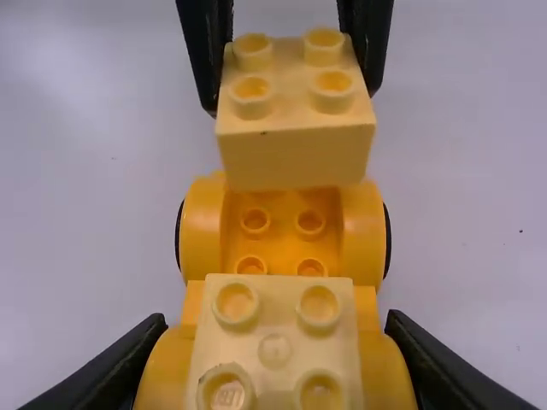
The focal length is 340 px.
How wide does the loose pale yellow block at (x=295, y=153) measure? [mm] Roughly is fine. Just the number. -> 32
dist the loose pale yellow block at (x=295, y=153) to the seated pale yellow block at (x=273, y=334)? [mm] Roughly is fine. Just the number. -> 37
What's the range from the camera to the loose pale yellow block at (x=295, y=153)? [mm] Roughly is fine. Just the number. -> 71
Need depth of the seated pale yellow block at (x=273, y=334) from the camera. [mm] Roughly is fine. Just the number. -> 65
